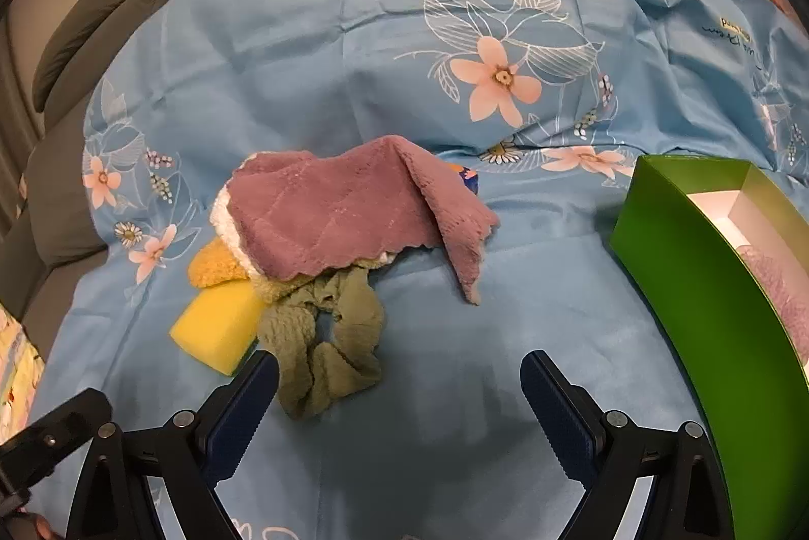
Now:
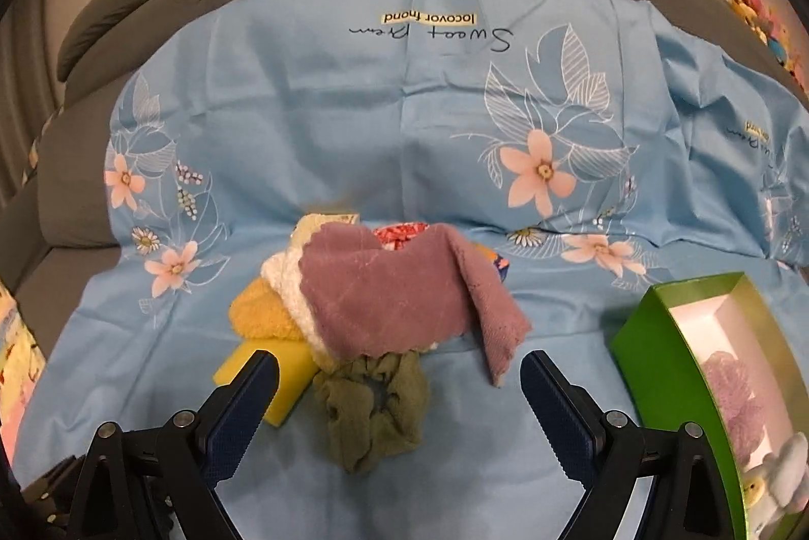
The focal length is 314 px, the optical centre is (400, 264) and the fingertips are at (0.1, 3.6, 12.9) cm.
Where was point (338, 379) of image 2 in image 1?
[278, 308]
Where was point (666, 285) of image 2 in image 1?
[659, 157]
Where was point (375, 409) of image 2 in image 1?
[319, 339]
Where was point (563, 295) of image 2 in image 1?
[544, 198]
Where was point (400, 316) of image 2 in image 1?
[337, 224]
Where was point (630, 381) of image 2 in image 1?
[641, 285]
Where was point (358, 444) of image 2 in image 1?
[300, 380]
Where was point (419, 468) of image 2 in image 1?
[380, 410]
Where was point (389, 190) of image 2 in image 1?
[344, 127]
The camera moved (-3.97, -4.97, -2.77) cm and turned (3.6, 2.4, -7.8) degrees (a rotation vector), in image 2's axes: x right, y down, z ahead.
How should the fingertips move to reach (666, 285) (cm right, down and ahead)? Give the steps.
Same point in image 1: (659, 157)
Lens distortion: too large to triangulate
Depth ≈ 16.7 cm
Right of the camera ≈ 19.4 cm
Down from the camera ≈ 1.5 cm
Offset = (right, down, depth) - fingertips = (19.4, 1.5, 16.7) - (0.1, 3.6, 12.9) = (19.3, -2.1, 3.8) cm
Between the fingers? no
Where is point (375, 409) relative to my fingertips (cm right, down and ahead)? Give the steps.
Same point in image 1: (319, 339)
Lens distortion: small
Without the rotation = (319, 339) rotated by (-3.6, -2.4, 7.8) degrees = (292, 348)
Parallax in x = 292 - 375 = -83 px
Pixels from centre = 292 - 400 = -108 px
Depth = (focal length * move right - pixels from centre * move ahead) / parallax = (314 * (-3.97) - (-108) * (-2.77)) / (-83) = (-1246.58 - 299.16) / (-83) = -1545.74 / (-83) = 18.6 cm
Right of the camera ≈ -1.6 cm
Down from the camera ≈ 9.3 cm
Offset = (right, down, depth) - fingertips = (-1.6, 9.3, 18.6) - (0.1, 3.6, 12.9) = (-1.7, 5.7, 5.7) cm
Between the fingers? no
